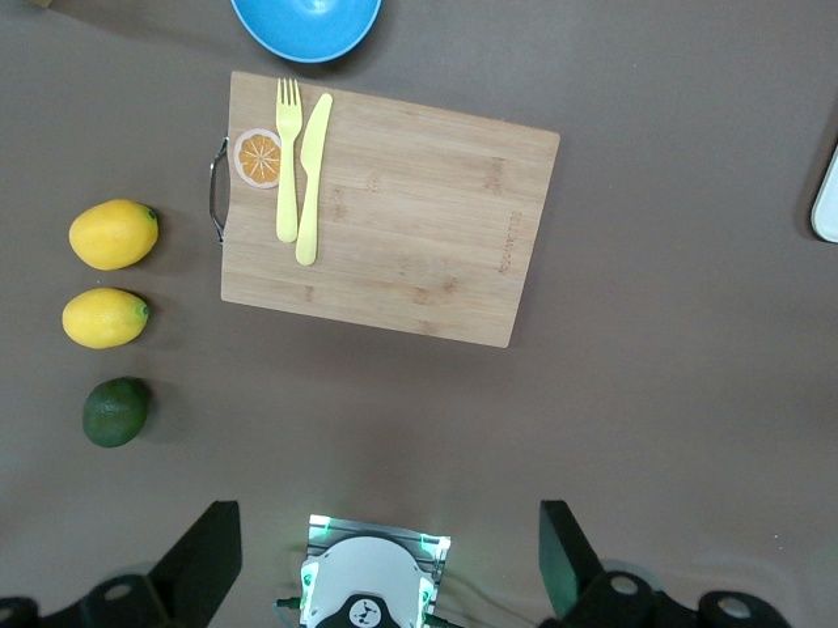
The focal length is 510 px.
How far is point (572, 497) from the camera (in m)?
0.66
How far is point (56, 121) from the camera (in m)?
0.50
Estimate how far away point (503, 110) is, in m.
0.51
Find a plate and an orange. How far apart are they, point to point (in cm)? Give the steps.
Plate: pixel (307, 32), depth ≈ 46.5 cm
Orange: pixel (257, 144), depth ≈ 49.9 cm
Offset across the image ≈ 10.9 cm
Depth offset = 49.9 - 46.5 = 3.4 cm
Straight-line distance = √(offset across the image² + depth offset²) = √(10.9² + 3.4²) = 11.4 cm
